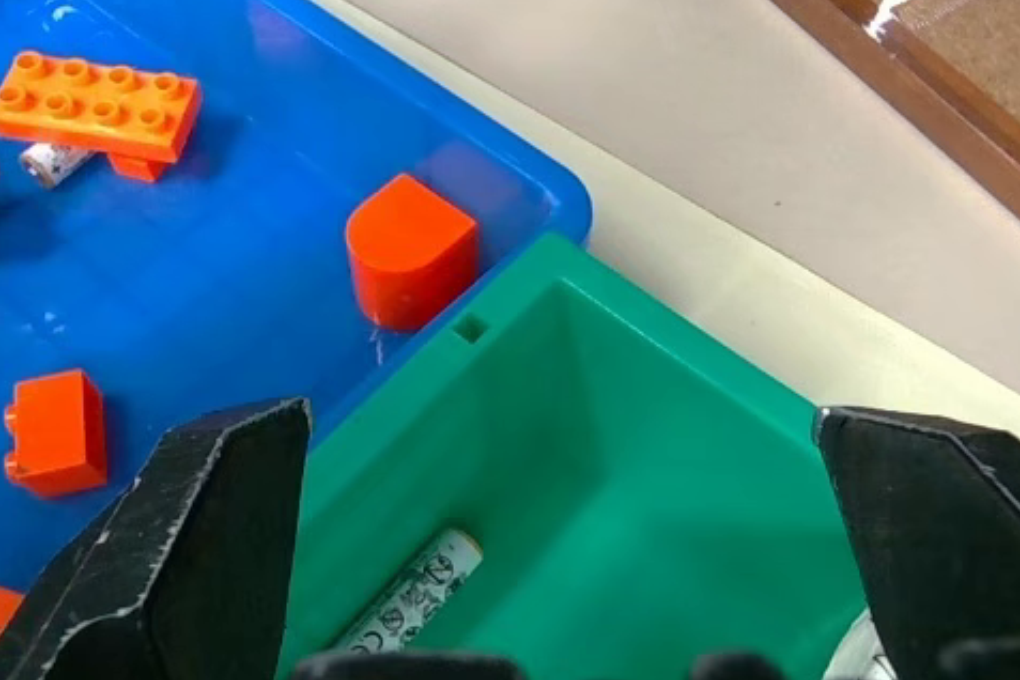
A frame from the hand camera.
How much length does the block at (58,458) have?
approx. 1.3 in
